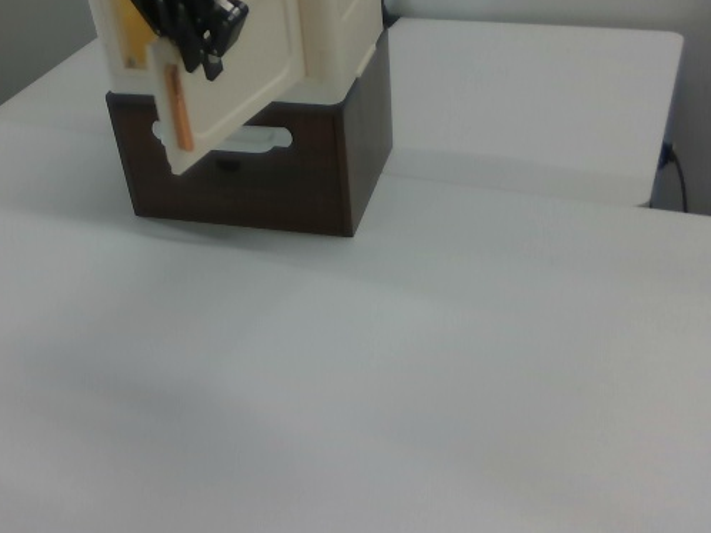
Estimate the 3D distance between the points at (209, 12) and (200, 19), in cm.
1.4
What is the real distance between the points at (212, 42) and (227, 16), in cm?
5.4
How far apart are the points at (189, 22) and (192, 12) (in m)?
0.01
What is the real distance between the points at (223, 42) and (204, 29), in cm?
2.7
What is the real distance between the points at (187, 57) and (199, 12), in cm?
8.3
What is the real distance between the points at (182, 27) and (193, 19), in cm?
5.6
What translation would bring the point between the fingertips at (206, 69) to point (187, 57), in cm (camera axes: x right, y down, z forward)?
-1.8, -1.0, -1.3
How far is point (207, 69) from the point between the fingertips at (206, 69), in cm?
2.5
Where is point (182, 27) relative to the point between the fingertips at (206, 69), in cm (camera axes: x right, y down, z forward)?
-2.2, -3.7, -2.9
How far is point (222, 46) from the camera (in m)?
0.81
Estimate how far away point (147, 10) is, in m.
0.84
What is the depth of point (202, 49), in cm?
83.7
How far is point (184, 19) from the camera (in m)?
0.81
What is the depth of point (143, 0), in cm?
84.0
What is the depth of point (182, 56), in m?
0.87
